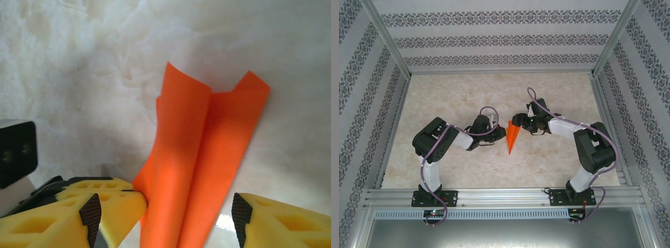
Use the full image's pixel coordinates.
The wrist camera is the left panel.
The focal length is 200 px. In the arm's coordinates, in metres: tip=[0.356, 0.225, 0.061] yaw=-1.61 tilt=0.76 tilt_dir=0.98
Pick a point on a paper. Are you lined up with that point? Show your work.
Paper: at (207, 144)
Spot straight below the gripper: (210, 177)
Offset right in the image ~ -0.002 m
Offset up in the image ~ 0.021 m
Image right, in the arm's axes = (cos(yaw), sin(yaw)) = (cos(-1.61), sin(-1.61)) = (-0.039, -0.999)
Image up, in the arm's axes = (-sin(yaw), cos(yaw)) = (0.999, -0.039)
Move = offset right * image right + offset up * image up = -0.002 * (-0.039, -0.999) + 0.021 * (0.999, -0.039) = (0.021, 0.001) m
Goal = tip + move = (0.356, 0.225) + (0.021, 0.001) = (0.377, 0.226) m
Distance to move = sqrt(0.021**2 + 0.001**2) = 0.021 m
Lined up (within 0.02 m)? 0.021 >= 0.02, so no
